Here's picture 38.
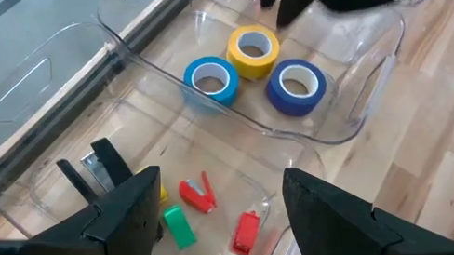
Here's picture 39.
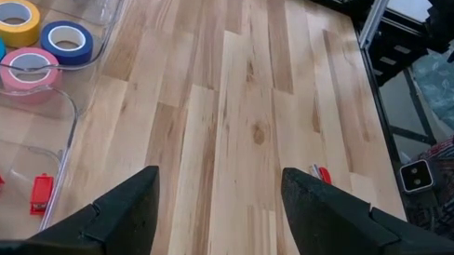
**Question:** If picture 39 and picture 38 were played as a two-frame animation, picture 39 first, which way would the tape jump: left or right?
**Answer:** Right

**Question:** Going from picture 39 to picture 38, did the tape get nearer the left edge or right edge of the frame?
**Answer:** Right edge

